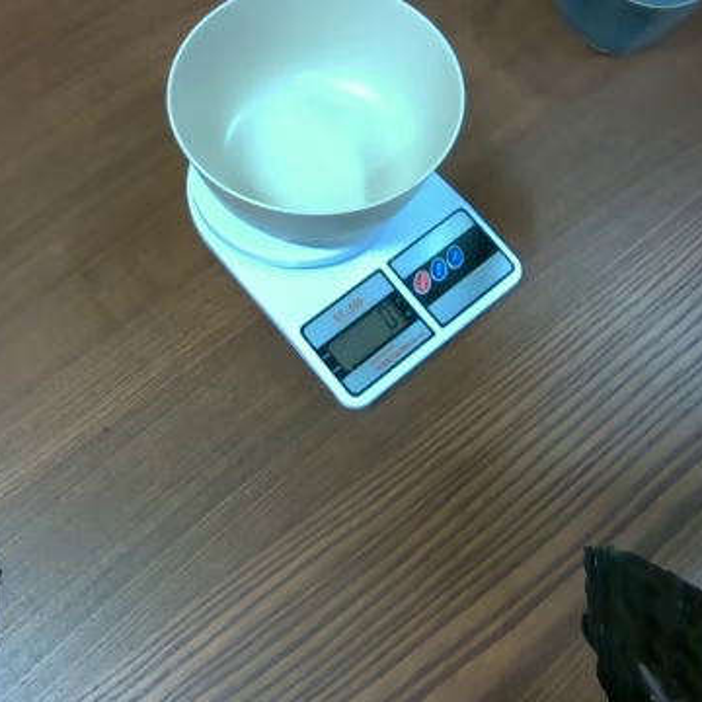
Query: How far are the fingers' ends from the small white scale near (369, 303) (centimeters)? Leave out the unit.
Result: 31.1
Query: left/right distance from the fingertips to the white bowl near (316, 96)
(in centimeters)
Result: right by 0.9
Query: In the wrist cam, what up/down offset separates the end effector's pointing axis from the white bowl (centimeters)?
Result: up by 4.0
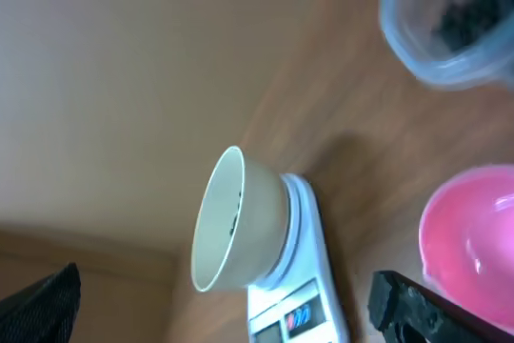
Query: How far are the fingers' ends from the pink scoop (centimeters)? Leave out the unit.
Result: 14.9
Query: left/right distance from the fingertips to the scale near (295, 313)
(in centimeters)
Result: right by 6.3
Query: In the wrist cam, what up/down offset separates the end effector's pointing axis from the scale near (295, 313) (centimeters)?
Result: down by 17.9
